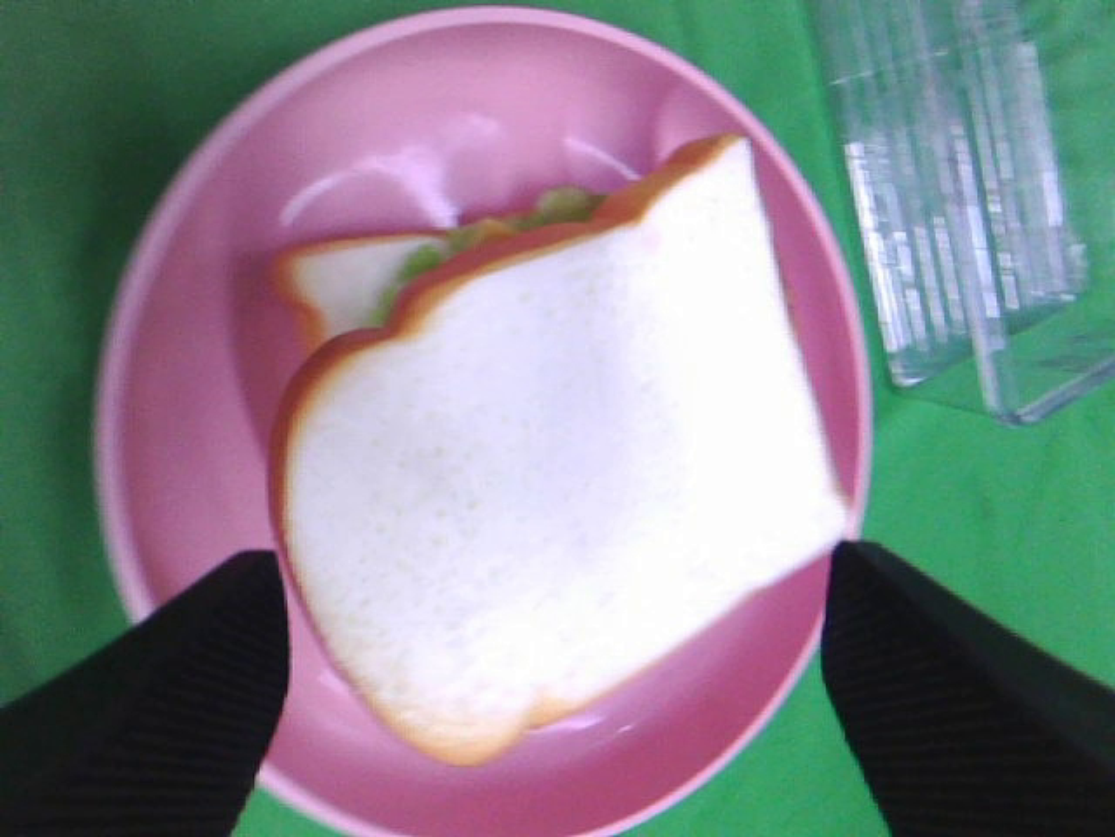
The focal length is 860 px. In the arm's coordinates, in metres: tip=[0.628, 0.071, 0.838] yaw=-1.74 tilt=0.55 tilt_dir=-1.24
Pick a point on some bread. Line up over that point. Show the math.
Bread: at (540, 475)
Going straight down, the gripper lands at: (418, 514)
Offset right in the image ≈ 0.026 m
Offset up in the image ≈ 0.006 m
Image right, in the arm's axes = (cos(yaw), sin(yaw)) = (cos(-1.74), sin(-1.74)) = (-0.168, -0.986)
Image up, in the arm's axes = (-sin(yaw), cos(yaw)) = (0.986, -0.168)
Move = offset right × image right + offset up × image up = 0.026 × (-0.168, -0.986) + 0.006 × (0.986, -0.168) = (0.002, -0.027) m
New position = tip + move = (0.628, 0.071) + (0.002, -0.027) = (0.630, 0.044) m
Distance to move = √(0.002² + (-0.027)²) = 0.027 m
Lined up before the move (within 0.02 m)? 0.027 ≥ 0.02, so no
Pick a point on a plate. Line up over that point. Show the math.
Plate: at (436, 117)
Going straight down, the gripper lands at: (418, 514)
Offset right in the image ≈ 0.023 m
Offset up in the image ≈ 0.085 m
Image right, in the arm's axes = (cos(yaw), sin(yaw)) = (cos(-1.74), sin(-1.74)) = (-0.168, -0.986)
Image up, in the arm's axes = (-sin(yaw), cos(yaw)) = (0.986, -0.168)
Move = offset right × image right + offset up × image up = 0.023 × (-0.168, -0.986) + 0.085 × (0.986, -0.168) = (0.080, -0.037) m
New position = tip + move = (0.628, 0.071) + (0.080, -0.037) = (0.708, 0.034) m
Distance to move = √(0.080² + (-0.037)²) = 0.088 m
Lined up before the move (within 0.02 m)? 0.088 ≥ 0.02, so no
